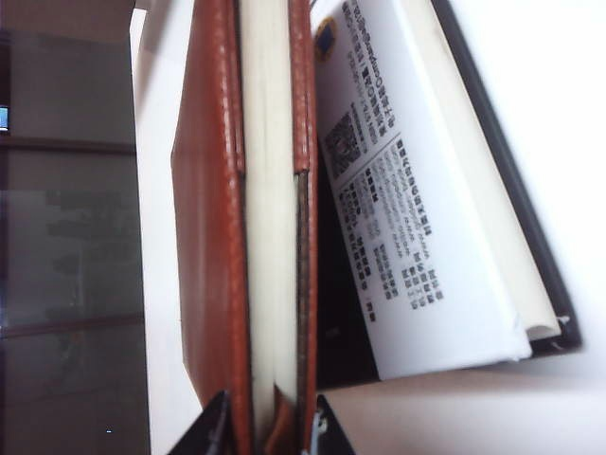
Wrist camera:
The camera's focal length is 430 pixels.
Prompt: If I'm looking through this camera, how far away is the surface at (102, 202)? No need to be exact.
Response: 9 feet.

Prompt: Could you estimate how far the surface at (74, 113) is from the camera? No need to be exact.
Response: 9 feet.

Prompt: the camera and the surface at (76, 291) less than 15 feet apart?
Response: Yes.

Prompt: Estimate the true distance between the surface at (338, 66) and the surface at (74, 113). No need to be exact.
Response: 10 feet.

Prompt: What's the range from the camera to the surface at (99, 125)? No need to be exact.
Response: 9 feet.

